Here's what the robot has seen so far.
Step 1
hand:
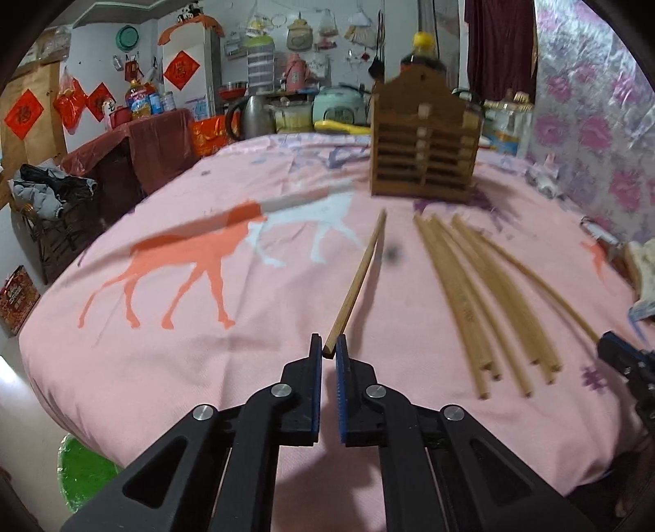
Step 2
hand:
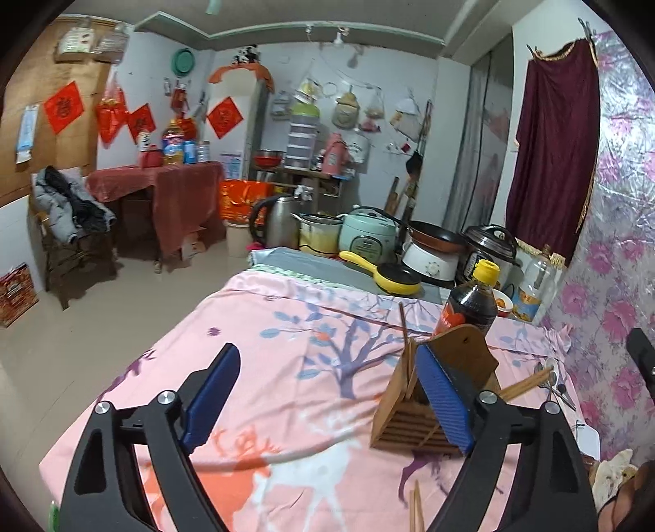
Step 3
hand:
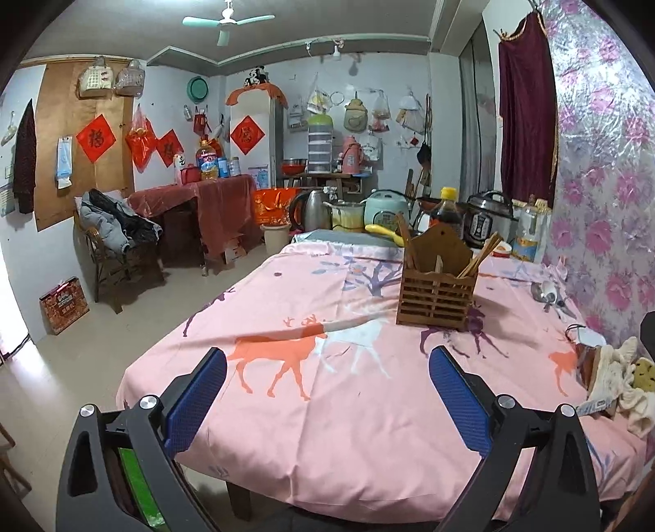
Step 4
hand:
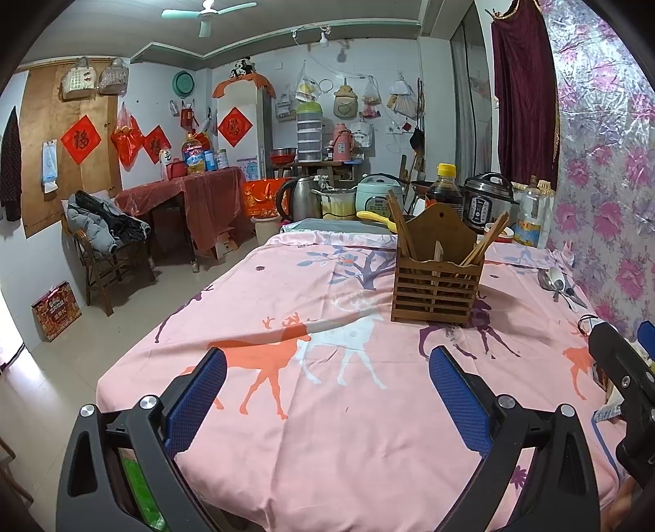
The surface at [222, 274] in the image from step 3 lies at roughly 1.929m from the camera.
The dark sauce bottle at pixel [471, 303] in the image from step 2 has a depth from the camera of 0.279m.
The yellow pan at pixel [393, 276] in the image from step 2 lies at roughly 0.750m from the camera.
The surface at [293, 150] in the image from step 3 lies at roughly 2.549m from the camera.
